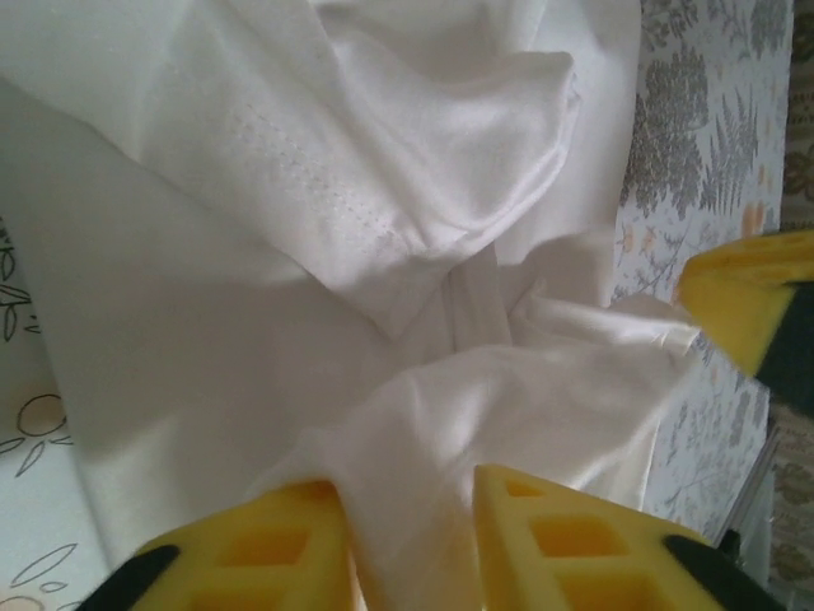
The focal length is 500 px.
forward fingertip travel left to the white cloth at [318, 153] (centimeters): 6.3
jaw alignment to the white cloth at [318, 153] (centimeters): 2.6 to the left, 5.2 up
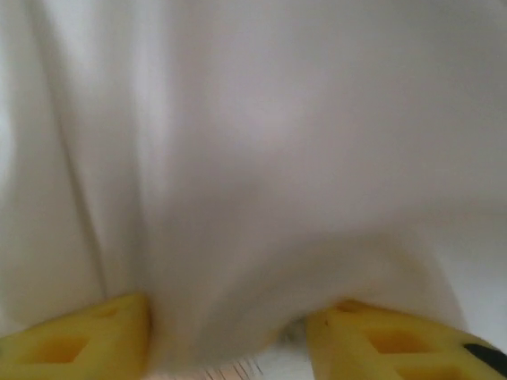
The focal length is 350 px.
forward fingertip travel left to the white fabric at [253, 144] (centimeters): 1.3
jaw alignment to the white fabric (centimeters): 0.6 to the right, 4.2 up
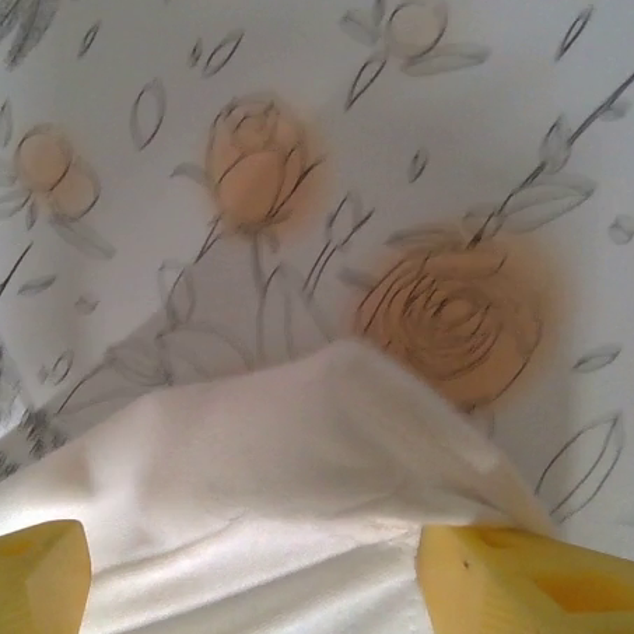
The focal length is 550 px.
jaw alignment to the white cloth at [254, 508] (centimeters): 0.1 to the left, 0.3 up
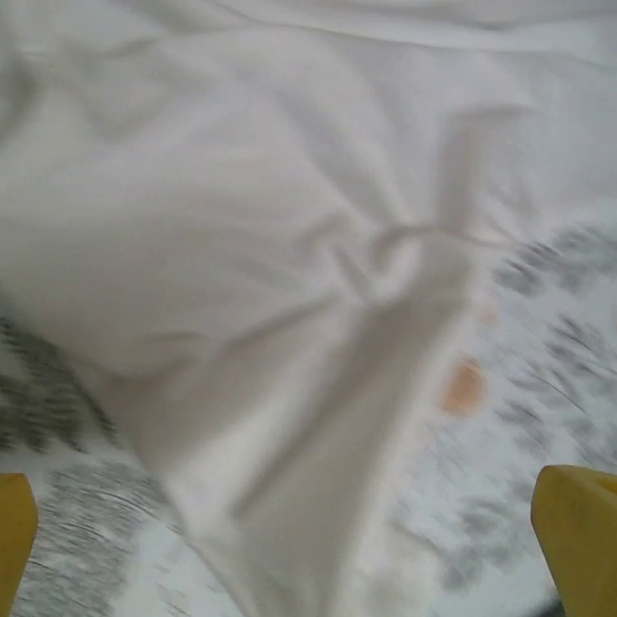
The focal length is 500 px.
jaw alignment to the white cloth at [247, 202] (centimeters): 1.4 to the left, 1.7 up
